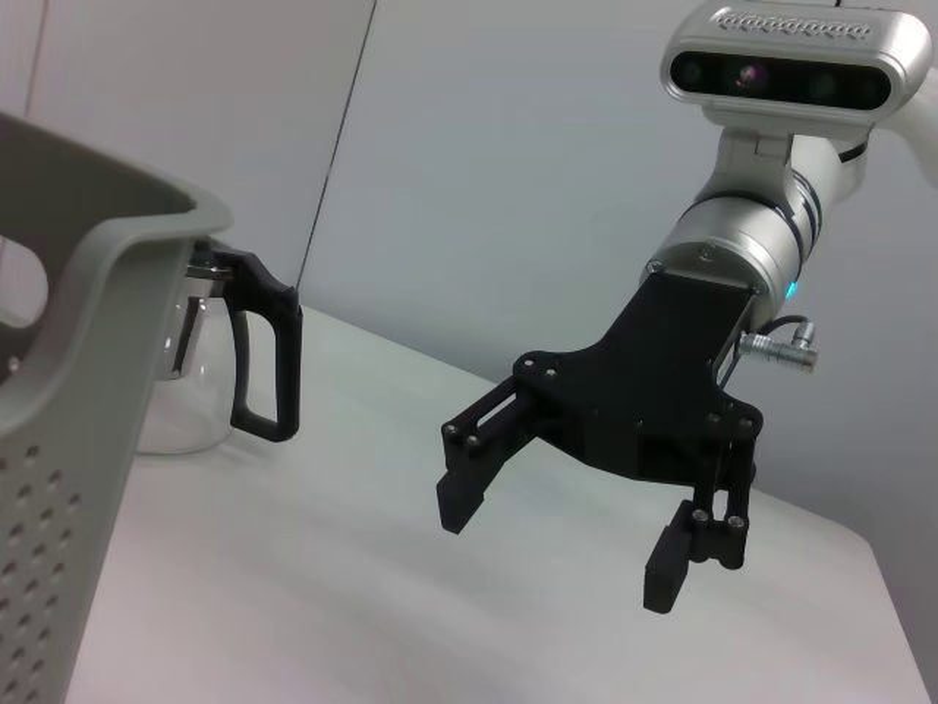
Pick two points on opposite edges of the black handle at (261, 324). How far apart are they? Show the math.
True size ≈ 11.1 cm
Endpoints: (254, 255), (274, 442)
Apparent size = sqrt((274 - 254)^2 + (442 - 255)^2) = 188 px
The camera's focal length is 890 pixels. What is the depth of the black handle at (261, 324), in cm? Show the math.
Depth = focal length * true size / apparent size = 890 * 11.1 / 188 = 52.5 cm
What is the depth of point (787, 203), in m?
0.390
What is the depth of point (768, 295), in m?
0.367
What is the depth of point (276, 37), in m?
0.719
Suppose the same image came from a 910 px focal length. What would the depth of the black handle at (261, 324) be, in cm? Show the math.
Depth = focal length * true size / apparent size = 910 * 11.1 / 188 = 53.7 cm
